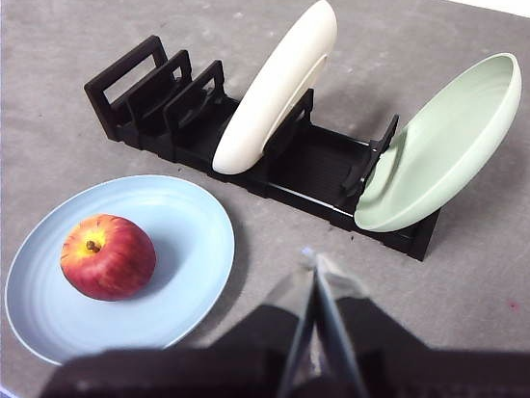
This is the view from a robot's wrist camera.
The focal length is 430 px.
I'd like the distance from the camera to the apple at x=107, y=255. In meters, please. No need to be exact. 0.35
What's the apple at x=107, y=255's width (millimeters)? 76
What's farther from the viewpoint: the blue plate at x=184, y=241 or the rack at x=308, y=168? rack
